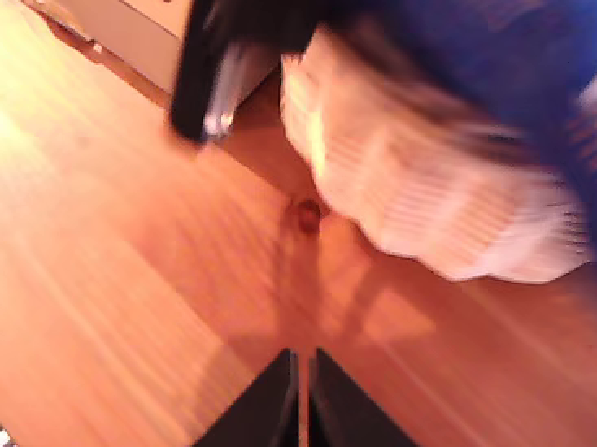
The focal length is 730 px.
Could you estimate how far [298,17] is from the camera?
0.578 ft

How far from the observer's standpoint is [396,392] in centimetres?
29.9

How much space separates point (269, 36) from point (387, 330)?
0.540ft

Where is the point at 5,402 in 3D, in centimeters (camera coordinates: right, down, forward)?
(-12.0, 7.3, 30.1)

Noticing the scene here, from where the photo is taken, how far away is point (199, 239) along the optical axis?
1.061ft

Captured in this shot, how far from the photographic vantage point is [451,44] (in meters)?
0.181

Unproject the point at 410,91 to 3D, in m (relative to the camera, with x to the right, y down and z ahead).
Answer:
(0.031, -0.037, 0.204)

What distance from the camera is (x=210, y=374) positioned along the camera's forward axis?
0.995ft

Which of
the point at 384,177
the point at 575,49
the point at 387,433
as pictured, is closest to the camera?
the point at 387,433

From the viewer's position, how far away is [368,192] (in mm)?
257

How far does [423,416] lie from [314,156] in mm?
114

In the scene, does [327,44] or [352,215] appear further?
[352,215]

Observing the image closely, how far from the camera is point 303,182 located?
0.332 meters

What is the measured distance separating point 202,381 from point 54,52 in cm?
17.7

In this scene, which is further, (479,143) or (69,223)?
(69,223)

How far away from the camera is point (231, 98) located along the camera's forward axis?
19.2 cm

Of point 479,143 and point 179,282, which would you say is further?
point 179,282

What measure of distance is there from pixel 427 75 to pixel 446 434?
0.158 m

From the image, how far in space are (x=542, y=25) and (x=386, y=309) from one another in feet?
0.519

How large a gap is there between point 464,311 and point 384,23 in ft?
0.522

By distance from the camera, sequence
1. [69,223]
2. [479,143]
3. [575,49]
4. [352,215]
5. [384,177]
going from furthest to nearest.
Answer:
1. [69,223]
2. [352,215]
3. [384,177]
4. [479,143]
5. [575,49]

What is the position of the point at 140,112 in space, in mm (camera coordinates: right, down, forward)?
(-74, -52, 346)

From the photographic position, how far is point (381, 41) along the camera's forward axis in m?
0.195
